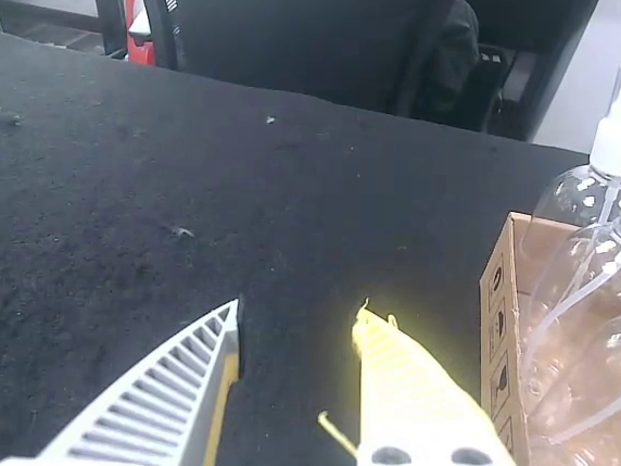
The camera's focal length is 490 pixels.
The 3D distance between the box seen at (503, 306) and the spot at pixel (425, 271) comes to 71 millimeters.
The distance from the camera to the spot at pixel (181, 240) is 304 millimeters.
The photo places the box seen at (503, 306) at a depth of 242 millimeters.
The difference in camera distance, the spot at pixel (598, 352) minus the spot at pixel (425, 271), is -107 millimeters.
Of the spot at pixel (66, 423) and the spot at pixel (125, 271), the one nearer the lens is the spot at pixel (66, 423).
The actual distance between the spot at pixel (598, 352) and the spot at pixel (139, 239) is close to 245 millimeters.
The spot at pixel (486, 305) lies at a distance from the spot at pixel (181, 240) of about 182 millimeters.
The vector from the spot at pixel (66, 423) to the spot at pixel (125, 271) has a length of 90 millimeters.
